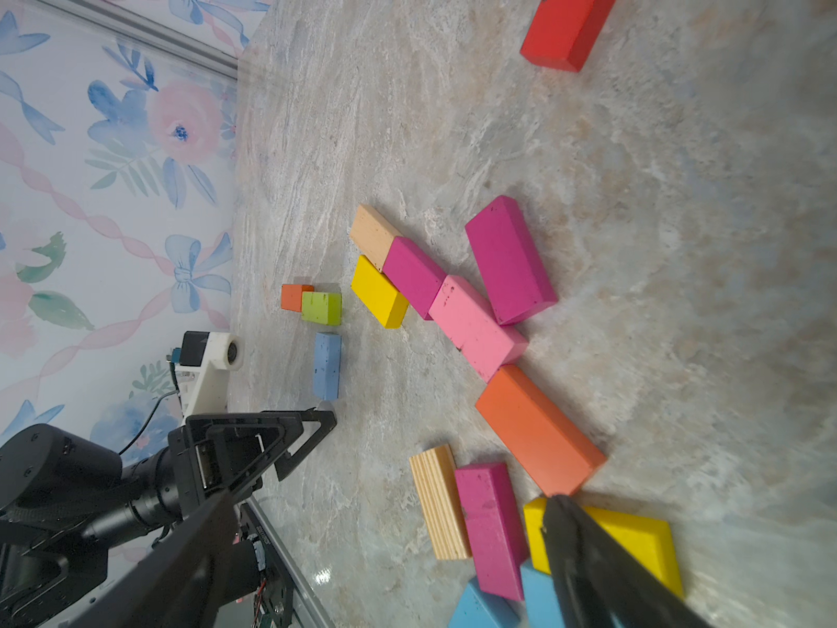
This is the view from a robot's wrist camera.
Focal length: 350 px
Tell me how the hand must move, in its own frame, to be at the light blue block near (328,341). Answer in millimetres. 68 millimetres left, 88 millimetres down, 233 millimetres forward.
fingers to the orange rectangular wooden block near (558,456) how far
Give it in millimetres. 103 millimetres.
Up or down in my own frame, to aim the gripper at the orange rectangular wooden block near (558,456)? Down.
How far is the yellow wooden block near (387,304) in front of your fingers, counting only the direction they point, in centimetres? 18.4 centimetres.
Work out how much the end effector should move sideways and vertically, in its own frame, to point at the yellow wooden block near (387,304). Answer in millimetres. 8 millimetres left, 28 millimetres down.
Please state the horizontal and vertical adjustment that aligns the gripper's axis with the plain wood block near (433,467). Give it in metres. 0.023 metres right, 0.098 metres down.
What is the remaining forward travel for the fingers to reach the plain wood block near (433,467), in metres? 0.102 metres.
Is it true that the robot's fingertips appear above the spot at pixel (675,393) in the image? Nope.
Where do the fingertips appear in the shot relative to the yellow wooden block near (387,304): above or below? Below.
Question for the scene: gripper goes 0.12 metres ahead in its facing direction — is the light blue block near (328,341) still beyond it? Yep.
